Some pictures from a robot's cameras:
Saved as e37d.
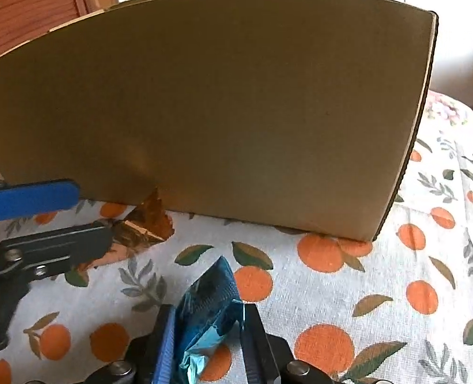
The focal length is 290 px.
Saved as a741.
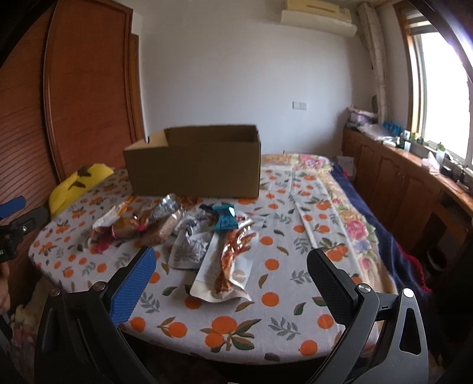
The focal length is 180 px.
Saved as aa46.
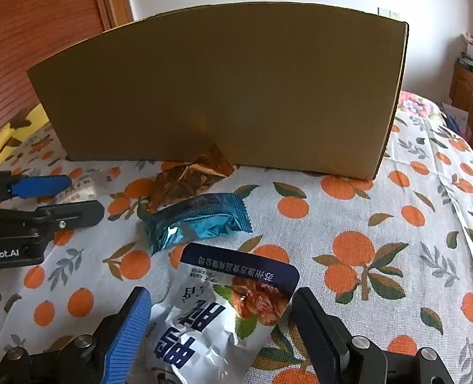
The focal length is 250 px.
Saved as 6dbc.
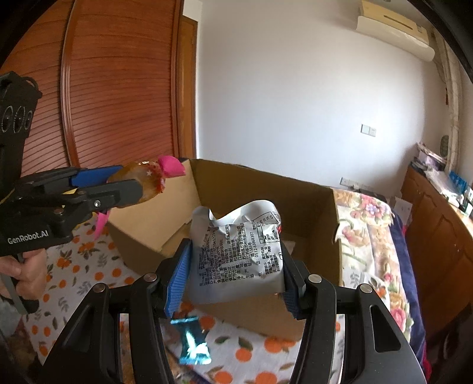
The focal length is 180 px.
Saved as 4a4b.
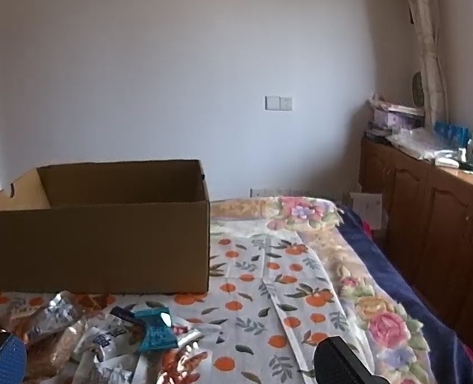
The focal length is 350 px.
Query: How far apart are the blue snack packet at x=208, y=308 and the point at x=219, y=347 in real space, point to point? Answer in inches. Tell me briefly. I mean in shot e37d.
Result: Somewhere around 1.0 inches.
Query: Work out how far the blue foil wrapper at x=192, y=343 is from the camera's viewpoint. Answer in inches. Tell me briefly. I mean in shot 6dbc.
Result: Approximately 6.1 inches.
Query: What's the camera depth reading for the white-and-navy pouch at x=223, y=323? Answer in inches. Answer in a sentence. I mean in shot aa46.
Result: I'd estimate 3.8 inches.
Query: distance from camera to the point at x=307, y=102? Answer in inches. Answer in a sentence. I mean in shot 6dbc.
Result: Its depth is about 58.5 inches.
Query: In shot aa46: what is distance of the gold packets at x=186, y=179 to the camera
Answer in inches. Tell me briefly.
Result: 6.6 inches or so.
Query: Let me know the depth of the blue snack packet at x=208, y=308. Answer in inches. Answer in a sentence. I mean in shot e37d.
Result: It's about 4.0 inches away.
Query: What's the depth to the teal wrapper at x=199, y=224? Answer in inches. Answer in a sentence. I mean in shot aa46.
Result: That's 5.7 inches.
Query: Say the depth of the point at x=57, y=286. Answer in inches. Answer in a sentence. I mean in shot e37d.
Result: It's about 5.5 inches away.
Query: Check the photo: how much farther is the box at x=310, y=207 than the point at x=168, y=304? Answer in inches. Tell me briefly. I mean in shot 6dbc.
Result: Close to 10.1 inches.
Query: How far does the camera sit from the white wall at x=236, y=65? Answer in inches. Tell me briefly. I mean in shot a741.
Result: 64.4 inches or so.
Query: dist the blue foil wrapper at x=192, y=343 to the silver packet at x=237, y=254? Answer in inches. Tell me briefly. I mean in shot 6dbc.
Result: Around 6.2 inches, point to point.
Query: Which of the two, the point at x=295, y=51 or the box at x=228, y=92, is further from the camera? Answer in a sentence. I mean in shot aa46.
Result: The farther one is the box at x=228, y=92.
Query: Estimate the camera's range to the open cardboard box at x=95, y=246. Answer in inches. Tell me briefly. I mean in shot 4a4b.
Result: 15.0 inches.
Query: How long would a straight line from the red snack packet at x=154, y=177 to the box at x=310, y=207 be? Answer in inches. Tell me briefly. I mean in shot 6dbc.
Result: Estimated: 11.2 inches.
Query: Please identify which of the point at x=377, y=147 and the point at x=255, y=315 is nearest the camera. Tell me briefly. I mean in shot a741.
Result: the point at x=255, y=315
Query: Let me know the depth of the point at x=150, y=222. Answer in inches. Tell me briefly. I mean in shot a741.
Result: About 10.9 inches.
